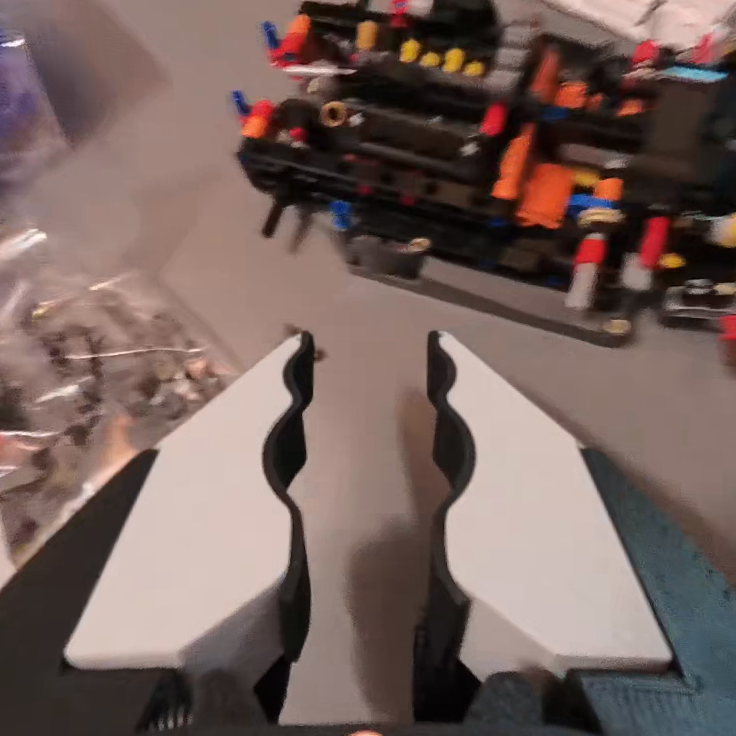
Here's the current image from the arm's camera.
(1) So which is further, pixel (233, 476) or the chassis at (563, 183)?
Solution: The chassis at (563, 183).
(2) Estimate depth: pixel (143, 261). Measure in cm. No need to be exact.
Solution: 22 cm.
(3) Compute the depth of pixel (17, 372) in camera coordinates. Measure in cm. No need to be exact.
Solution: 20 cm.
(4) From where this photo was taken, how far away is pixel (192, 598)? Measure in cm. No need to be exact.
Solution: 7 cm.
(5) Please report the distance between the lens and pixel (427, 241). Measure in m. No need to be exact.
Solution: 0.19 m.
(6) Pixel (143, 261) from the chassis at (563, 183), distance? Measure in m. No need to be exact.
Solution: 0.16 m.
